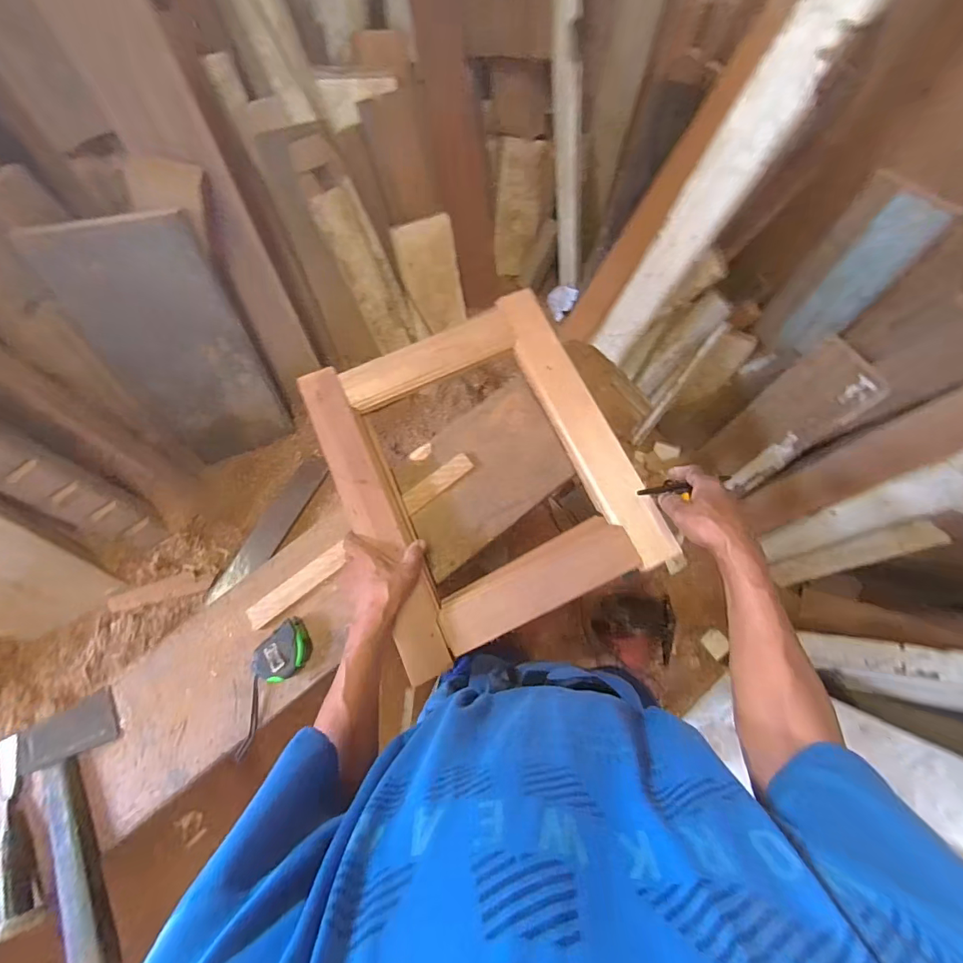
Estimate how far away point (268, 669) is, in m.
0.633
